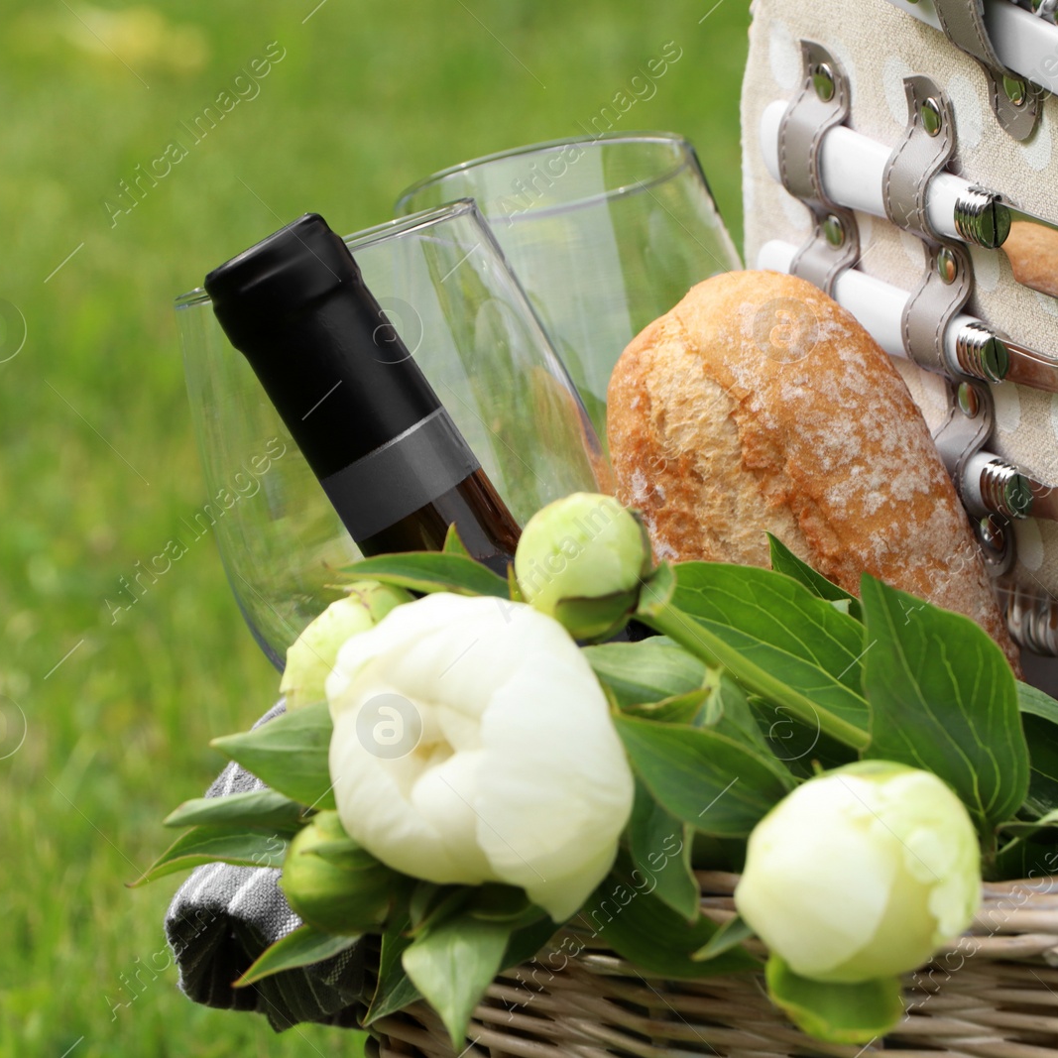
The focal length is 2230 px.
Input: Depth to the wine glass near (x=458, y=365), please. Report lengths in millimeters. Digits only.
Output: 800
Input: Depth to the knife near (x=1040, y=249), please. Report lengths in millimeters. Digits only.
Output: 775
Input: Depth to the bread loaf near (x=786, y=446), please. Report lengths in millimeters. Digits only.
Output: 802
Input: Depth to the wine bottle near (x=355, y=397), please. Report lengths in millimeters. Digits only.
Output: 715
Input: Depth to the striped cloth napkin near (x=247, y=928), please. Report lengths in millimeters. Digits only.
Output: 742
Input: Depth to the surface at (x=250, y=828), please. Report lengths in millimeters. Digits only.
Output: 655
